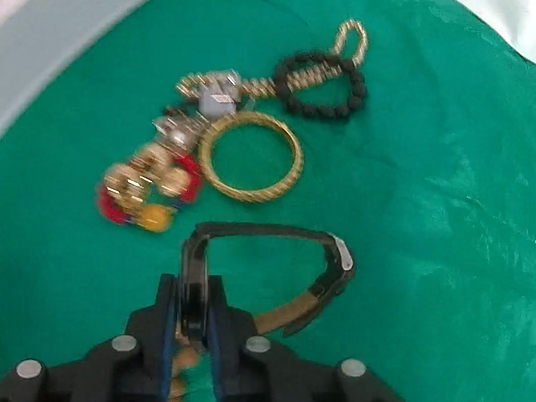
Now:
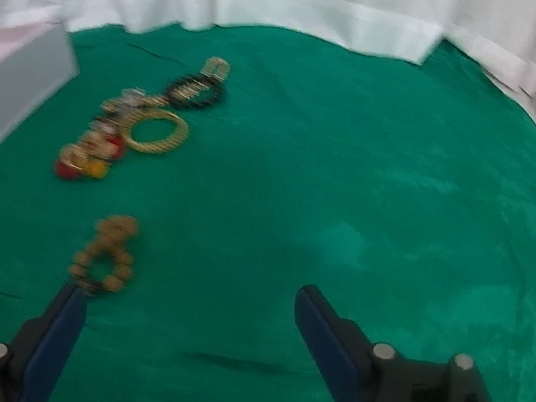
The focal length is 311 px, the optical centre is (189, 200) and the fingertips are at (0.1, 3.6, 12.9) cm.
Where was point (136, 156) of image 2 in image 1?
[216, 198]
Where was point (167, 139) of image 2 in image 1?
[266, 185]
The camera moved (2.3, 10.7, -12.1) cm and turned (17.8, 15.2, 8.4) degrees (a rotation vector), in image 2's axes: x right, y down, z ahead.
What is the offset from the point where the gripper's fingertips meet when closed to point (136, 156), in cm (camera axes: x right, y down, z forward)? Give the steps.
In image 1: (216, 198)
Lens distortion: small
Without the rotation = (216, 198) rotated by (-17.8, -15.2, -8.4) degrees = (139, 301)
Parallax in y = 301 - 156 = 145 px
Pixels from centre = 301 - 200 = 101 px
Depth = (focal length * move down - pixels from centre * move ahead) / parallax = (311 * 10.7 - 101 * (-12.1)) / 145 = (3327.7 - (-1222.1)) / 145 = 4549.8 / 145 = 31.4 cm
Right of the camera ≈ -5.5 cm
Down from the camera ≈ -4.5 cm
From the fingertips = (right, down, depth) - fingertips = (-5.5, -4.5, 31.4) - (0.1, 3.6, 12.9) = (-5.6, -8.1, 18.5) cm
Between the fingers? no
